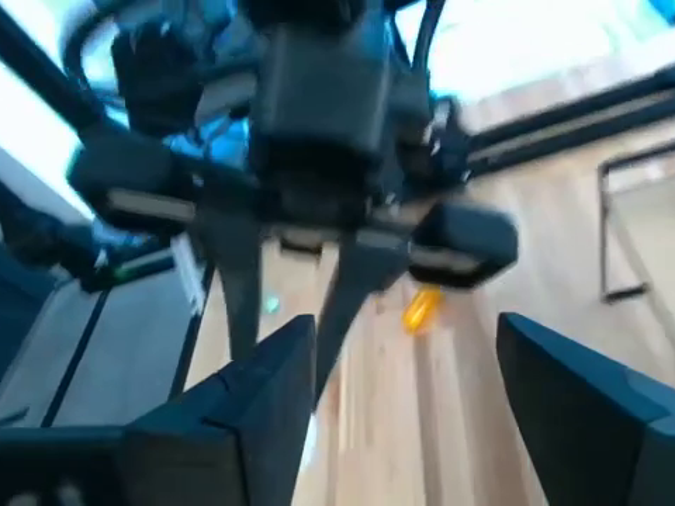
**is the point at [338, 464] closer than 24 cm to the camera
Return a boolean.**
false

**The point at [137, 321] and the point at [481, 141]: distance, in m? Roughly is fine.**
1.89 m

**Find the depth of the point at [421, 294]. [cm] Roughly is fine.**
52 cm

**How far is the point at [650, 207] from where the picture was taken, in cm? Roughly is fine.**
31 cm

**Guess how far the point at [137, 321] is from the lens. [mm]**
2100 mm

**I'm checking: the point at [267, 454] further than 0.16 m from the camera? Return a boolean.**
false

